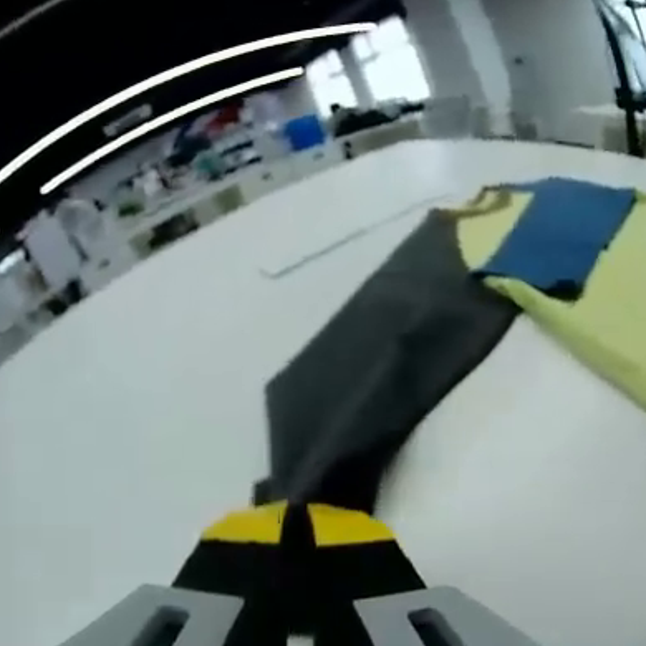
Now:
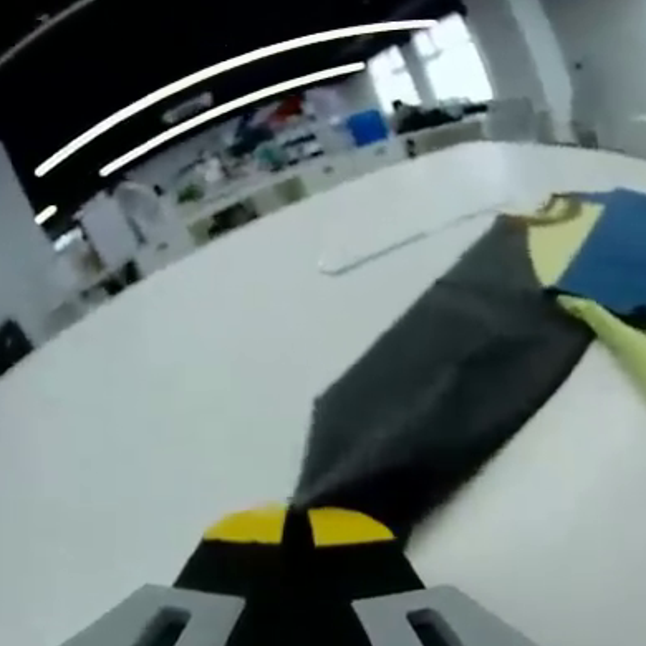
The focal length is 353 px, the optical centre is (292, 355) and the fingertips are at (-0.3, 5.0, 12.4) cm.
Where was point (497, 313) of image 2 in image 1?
[431, 297]
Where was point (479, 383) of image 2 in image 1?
[417, 362]
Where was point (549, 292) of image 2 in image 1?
[476, 275]
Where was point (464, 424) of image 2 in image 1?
[402, 397]
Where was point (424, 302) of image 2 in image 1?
[362, 293]
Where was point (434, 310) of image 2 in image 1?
[371, 300]
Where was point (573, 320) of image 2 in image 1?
[499, 298]
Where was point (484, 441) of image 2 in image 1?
[422, 411]
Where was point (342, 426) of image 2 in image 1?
[297, 412]
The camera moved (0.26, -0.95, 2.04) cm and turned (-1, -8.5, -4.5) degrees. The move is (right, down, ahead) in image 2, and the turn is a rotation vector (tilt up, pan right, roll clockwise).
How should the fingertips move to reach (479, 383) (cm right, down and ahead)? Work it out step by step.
Same point in image 1: (417, 362)
Lens distortion: too large to triangulate
Depth by eye ~ 16.3 cm
Right of the camera ~ 9.6 cm
Down from the camera ~ 1.4 cm
From the fingertips = (right, down, depth) - fingertips = (9.6, 1.4, 16.3) - (-0.3, 5.0, 12.4) = (9.9, -3.6, 3.9) cm
If I closed now, would that point be between the fingertips? no
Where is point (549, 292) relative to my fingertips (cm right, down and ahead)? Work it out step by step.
Same point in image 1: (476, 275)
Lens distortion: too large to triangulate
Depth by eye ~ 19.3 cm
Right of the camera ~ 17.6 cm
Down from the camera ~ -4.4 cm
From the fingertips = (right, down, depth) - fingertips = (17.6, -4.4, 19.3) - (-0.3, 5.0, 12.4) = (17.9, -9.4, 6.9) cm
If I closed now, would that point be between the fingertips? no
